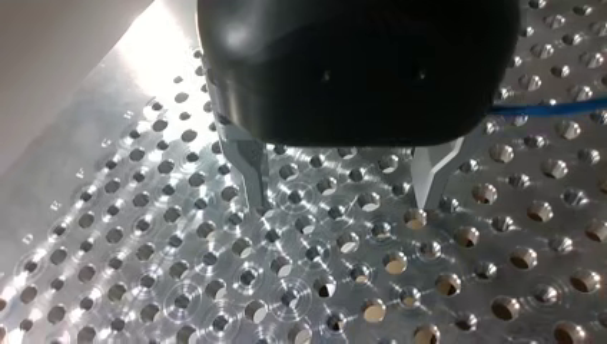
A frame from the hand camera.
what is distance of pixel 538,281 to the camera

roughly 15.2 cm

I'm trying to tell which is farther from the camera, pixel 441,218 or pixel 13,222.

pixel 13,222

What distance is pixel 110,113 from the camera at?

roughly 24.4 cm

